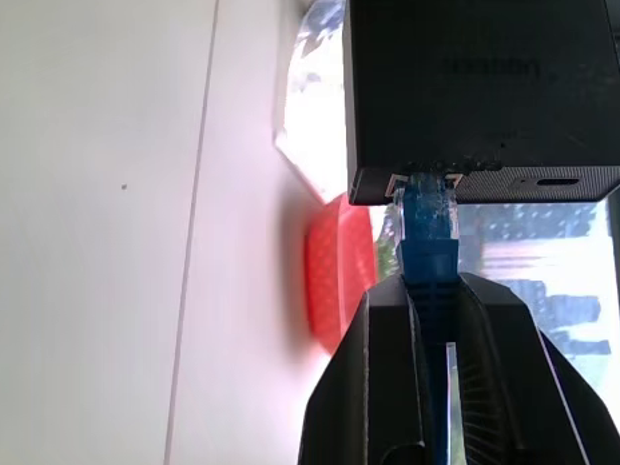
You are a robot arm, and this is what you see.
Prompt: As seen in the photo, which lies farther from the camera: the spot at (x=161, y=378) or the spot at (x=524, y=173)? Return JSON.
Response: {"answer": "spot at (x=161, y=378)"}

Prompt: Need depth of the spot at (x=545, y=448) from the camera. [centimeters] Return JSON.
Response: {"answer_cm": 5.6}

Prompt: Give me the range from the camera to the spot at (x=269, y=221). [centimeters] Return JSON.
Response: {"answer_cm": 39.8}

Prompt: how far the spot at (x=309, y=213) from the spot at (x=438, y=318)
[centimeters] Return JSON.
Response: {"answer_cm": 39.1}

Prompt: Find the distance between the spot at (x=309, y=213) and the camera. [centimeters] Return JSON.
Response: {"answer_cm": 47.8}

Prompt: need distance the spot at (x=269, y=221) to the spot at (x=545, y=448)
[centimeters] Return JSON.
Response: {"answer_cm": 34.7}

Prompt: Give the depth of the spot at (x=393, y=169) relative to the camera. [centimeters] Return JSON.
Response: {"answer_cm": 9.9}

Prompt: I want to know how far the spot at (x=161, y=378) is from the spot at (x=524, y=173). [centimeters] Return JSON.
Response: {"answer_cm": 19.2}

